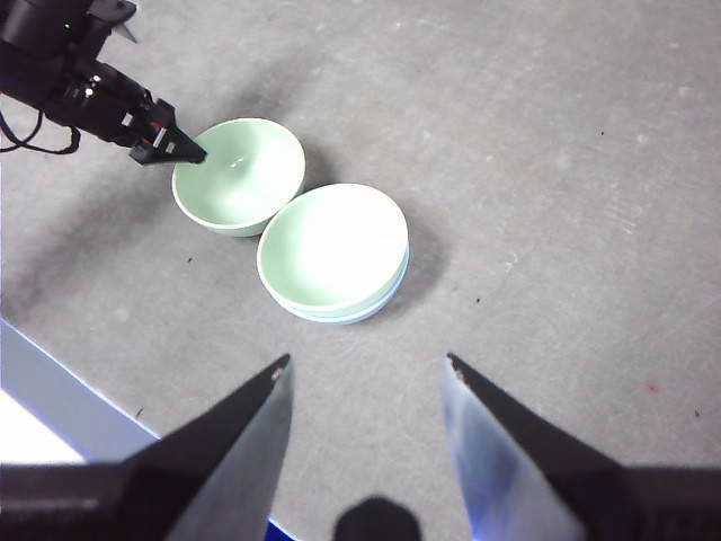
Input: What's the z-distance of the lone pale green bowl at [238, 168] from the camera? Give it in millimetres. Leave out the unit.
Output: 564
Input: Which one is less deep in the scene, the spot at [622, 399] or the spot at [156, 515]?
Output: spot at [156, 515]
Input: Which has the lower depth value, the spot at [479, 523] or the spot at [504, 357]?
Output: spot at [479, 523]
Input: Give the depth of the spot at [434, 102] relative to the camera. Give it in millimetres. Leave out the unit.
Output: 593
